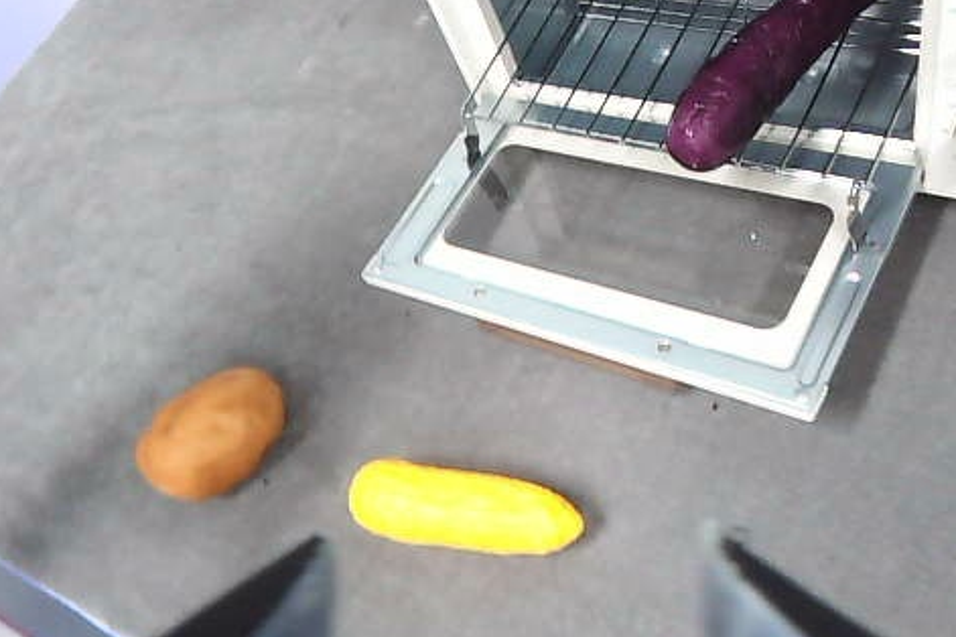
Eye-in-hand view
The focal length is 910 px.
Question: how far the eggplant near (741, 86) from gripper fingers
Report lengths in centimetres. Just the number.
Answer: 38.8

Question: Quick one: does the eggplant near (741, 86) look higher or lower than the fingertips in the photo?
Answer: higher

